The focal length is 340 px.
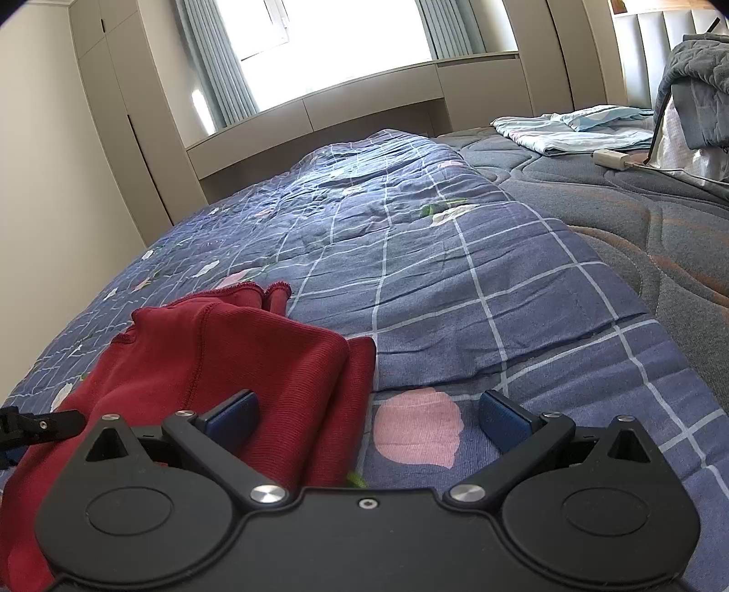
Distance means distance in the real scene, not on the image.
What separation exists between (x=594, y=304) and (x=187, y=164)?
1.98m

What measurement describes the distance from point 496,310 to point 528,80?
1841 mm

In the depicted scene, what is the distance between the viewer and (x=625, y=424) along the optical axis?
2.79 inches

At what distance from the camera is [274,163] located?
1.77 meters

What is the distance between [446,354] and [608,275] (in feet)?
0.39

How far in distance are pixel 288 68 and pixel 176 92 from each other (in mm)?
725

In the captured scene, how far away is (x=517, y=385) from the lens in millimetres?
144

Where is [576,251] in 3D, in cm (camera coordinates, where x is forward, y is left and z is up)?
(20.0, -14.2, 4.3)

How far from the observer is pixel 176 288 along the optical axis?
0.46 meters

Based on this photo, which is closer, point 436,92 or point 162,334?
point 162,334

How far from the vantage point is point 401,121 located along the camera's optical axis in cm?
159.9

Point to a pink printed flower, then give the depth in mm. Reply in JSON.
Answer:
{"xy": [417, 428], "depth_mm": 142}

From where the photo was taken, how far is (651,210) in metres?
0.30

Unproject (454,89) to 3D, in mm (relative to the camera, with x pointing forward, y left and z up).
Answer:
(1404, -424, 1123)

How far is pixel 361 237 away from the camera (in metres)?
0.35

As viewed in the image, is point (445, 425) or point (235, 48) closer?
point (445, 425)

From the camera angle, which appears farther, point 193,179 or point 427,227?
point 193,179

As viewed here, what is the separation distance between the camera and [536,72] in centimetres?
130.1
